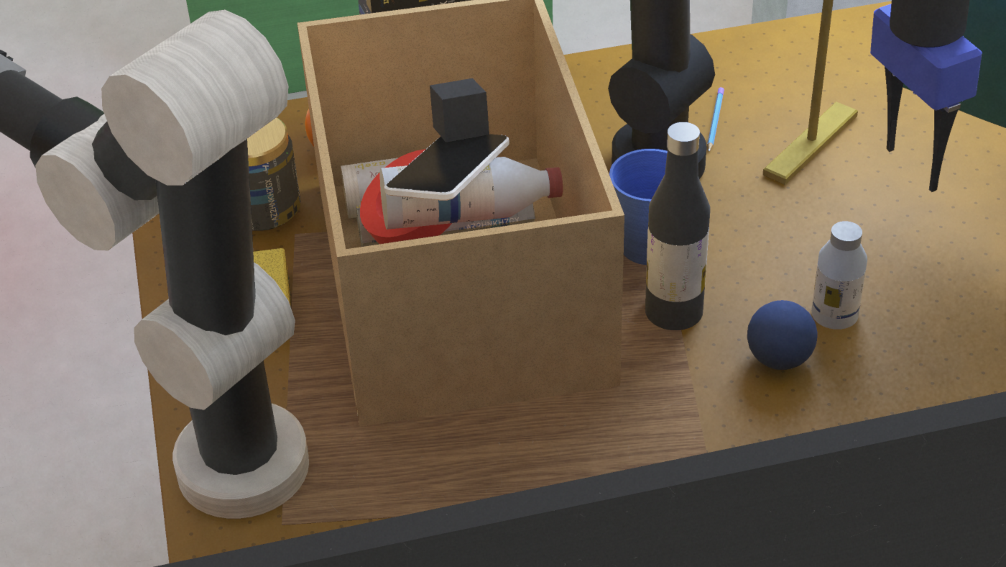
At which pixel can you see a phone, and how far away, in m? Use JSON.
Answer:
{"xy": [446, 168], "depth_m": 1.587}

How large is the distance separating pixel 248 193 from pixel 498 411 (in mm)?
405

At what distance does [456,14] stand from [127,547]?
3.429 feet

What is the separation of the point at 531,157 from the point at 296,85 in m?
1.383

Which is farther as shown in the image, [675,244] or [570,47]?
[570,47]

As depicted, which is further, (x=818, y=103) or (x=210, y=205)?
(x=818, y=103)

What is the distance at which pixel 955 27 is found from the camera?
149.2cm

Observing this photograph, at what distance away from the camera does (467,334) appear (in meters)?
1.534

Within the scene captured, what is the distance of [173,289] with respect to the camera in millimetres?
1356

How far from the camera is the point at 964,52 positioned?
58.84 inches

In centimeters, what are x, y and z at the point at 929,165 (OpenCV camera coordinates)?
(48.5, -13.4, 186.1)

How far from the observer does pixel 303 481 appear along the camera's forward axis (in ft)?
5.035

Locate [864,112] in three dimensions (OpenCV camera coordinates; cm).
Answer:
(42.8, -20.2, 193.8)

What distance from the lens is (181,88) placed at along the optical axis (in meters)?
1.177

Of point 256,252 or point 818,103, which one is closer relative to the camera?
point 256,252

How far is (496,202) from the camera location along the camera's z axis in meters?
1.606

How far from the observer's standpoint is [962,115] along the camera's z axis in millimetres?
1928

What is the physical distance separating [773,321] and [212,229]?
0.581 metres

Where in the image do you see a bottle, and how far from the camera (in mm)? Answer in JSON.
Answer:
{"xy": [840, 278], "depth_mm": 1623}
